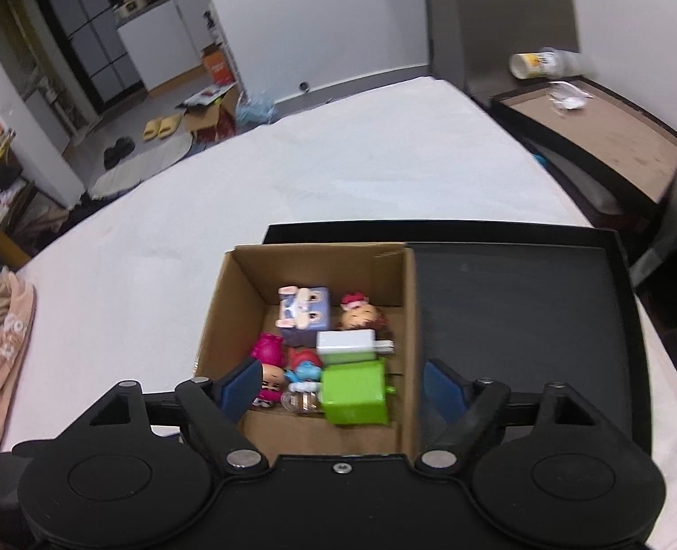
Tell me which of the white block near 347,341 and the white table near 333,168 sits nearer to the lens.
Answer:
the white block
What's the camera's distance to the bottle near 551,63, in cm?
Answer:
~52.1cm
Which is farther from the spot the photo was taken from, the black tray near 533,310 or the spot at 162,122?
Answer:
the spot at 162,122
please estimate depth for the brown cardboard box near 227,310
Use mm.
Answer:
~262mm
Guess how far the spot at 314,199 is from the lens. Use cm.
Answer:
~43.7cm
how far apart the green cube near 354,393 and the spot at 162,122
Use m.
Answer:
~1.995m
